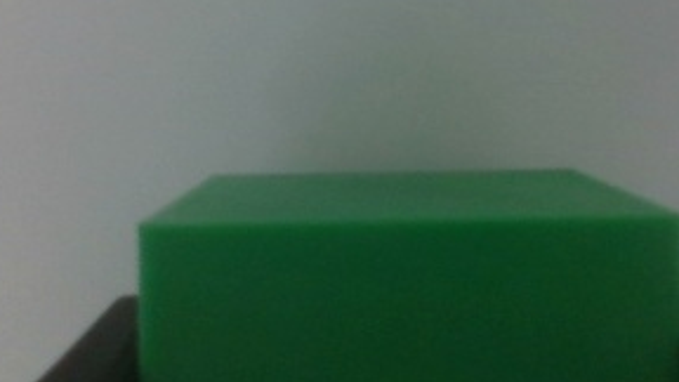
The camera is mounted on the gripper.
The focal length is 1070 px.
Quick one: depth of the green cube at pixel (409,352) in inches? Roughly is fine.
4

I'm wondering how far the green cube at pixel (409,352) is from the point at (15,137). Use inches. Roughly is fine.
3

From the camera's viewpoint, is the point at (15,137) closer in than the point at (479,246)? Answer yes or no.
No.

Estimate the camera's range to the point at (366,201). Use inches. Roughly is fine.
5

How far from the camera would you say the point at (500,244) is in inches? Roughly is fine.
4

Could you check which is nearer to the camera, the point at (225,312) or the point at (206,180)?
point at (225,312)

